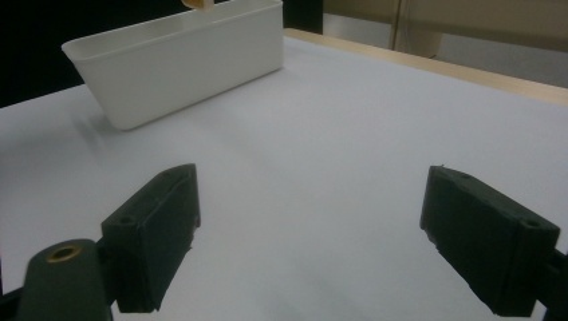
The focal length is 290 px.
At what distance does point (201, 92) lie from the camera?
1.279ft

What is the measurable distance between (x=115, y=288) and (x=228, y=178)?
0.697 feet

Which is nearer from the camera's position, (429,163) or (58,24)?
(429,163)

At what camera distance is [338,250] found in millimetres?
206

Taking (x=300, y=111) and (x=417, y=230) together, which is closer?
(x=417, y=230)

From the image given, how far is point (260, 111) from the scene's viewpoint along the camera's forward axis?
0.36m

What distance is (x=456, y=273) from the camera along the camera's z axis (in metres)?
0.18

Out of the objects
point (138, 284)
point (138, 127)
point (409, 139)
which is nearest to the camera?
point (138, 284)

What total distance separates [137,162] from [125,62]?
0.11 meters

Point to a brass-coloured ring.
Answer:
(64,254)

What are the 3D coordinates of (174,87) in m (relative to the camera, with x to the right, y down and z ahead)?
(-0.136, -0.091, 0.364)

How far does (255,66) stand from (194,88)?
3.76 inches

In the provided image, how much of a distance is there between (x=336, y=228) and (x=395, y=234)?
1.67 inches

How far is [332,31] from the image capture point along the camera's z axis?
97.81 inches

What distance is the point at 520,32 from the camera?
4.284 feet

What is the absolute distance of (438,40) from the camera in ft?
6.73

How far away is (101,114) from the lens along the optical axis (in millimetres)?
397

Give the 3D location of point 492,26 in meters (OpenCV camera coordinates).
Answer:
(0.988, -0.637, 1.368)
